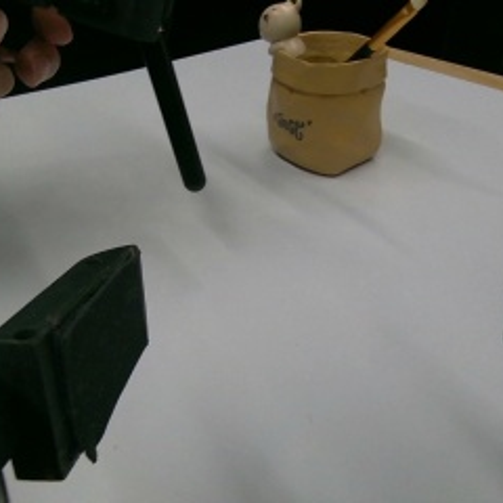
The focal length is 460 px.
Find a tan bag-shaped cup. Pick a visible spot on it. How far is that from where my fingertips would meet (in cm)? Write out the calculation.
Where the fingertips would meet: at (322, 277), depth ≈ 11.2 cm
Tan bag-shaped cup: at (325, 93), depth ≈ 28.0 cm
Ahead = object depth - fingertip depth = 28.0 - 11.2 = 16.8 cm
Right of the fingertips ≈ 1.6 cm
Down from the fingertips ≈ -10.4 cm
Total distance = √(ahead² + right² + down²) = √(16.8² + 1.6² + (-10.4)²) = 19.8 cm
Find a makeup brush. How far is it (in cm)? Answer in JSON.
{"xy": [365, 53], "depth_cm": 27.1}
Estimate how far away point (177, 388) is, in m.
0.187
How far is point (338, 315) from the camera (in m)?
0.214
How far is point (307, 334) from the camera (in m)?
0.206
